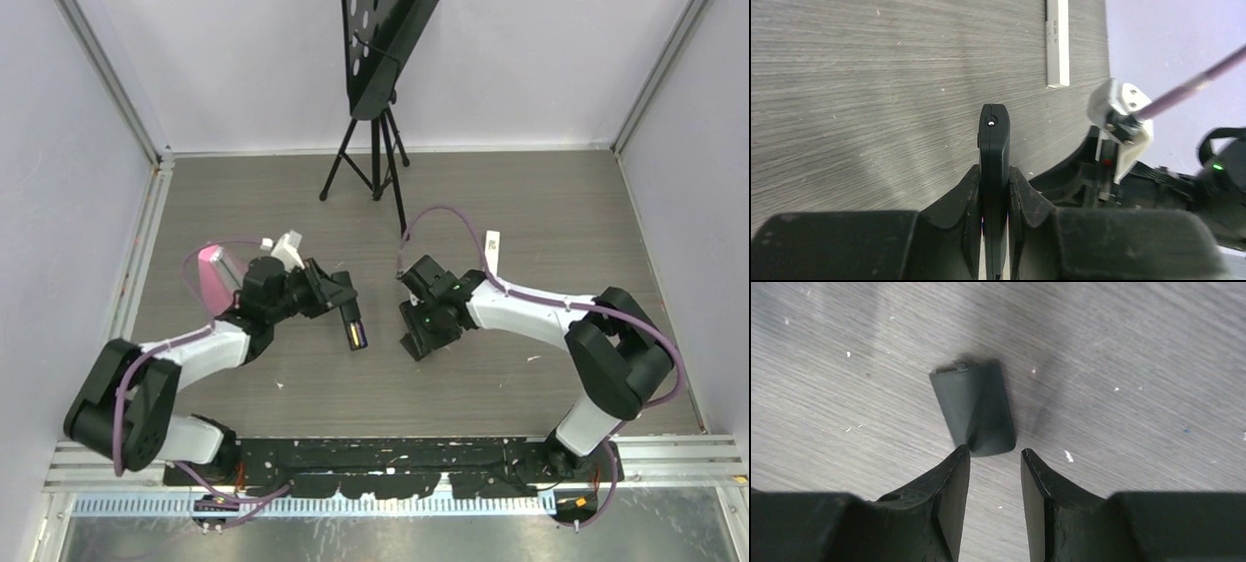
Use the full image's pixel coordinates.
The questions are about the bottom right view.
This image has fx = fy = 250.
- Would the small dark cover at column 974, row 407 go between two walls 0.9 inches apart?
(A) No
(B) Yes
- A
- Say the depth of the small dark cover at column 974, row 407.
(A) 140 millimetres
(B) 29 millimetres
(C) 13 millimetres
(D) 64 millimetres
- A
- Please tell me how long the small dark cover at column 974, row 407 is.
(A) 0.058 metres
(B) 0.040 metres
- A
